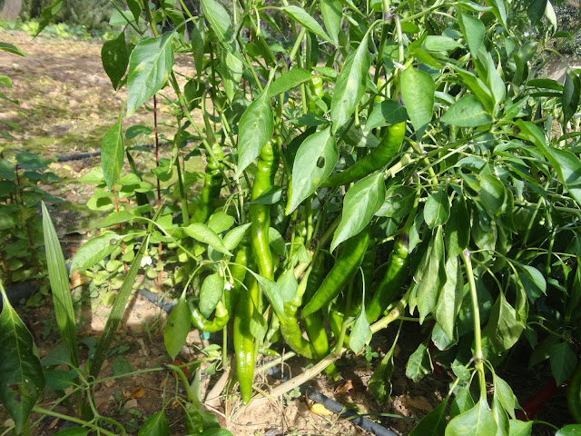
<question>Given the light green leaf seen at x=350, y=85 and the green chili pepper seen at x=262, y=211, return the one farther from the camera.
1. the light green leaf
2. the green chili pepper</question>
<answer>2</answer>
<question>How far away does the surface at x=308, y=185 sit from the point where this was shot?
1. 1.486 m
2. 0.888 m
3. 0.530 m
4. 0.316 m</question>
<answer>3</answer>
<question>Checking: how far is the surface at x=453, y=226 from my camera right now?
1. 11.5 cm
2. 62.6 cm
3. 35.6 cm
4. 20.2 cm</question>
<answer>2</answer>
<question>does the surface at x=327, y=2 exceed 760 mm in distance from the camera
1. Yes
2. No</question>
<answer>2</answer>
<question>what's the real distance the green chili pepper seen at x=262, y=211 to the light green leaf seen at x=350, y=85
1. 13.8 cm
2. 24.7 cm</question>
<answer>2</answer>
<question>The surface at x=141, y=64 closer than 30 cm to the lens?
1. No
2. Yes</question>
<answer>1</answer>
